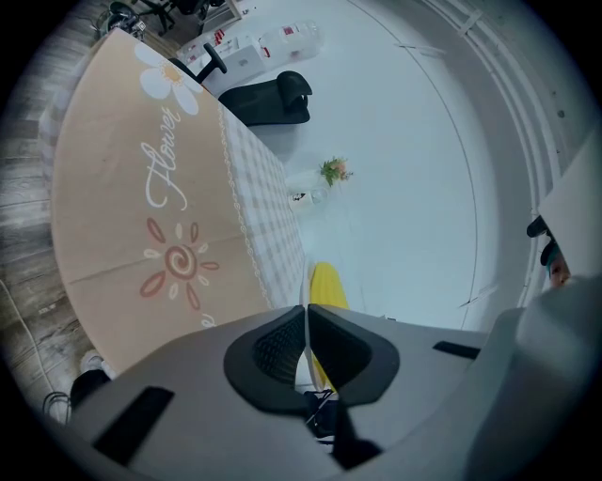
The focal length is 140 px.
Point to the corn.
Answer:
[327,287]

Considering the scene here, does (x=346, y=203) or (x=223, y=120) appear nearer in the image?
(x=223, y=120)

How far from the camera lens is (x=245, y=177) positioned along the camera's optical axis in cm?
34.7

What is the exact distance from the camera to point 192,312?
0.132 meters

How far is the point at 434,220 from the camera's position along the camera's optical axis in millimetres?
803

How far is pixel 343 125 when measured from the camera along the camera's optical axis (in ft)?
2.644

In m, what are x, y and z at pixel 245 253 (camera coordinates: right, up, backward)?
(-0.118, -0.032, -0.281)

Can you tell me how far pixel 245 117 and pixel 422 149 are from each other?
1206 mm

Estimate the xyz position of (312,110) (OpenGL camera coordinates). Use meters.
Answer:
(0.069, 0.916, -0.816)

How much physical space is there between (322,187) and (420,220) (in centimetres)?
72.9

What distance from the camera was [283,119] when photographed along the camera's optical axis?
68.3cm

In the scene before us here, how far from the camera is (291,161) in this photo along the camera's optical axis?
874mm

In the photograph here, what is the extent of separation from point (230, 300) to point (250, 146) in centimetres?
47.2

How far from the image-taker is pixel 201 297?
6.01 inches

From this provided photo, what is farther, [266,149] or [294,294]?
[266,149]

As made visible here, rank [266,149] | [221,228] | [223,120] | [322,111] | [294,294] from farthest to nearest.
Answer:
[322,111]
[266,149]
[294,294]
[223,120]
[221,228]

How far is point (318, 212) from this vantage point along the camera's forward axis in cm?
88.4

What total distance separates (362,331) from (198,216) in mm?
233
